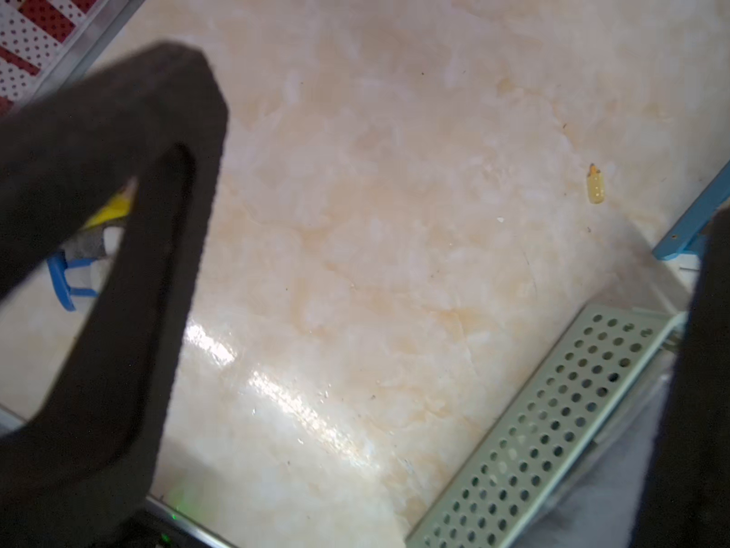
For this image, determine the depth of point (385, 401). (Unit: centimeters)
31.6 cm.
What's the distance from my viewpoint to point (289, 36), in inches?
Depth: 11.4 in.
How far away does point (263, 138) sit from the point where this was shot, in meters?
Estimated at 0.290 m.
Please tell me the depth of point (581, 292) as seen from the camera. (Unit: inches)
About 13.7 in from the camera.
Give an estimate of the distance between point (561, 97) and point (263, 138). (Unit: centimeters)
Looks like 31.7 cm.
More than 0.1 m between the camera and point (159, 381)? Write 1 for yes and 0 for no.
0
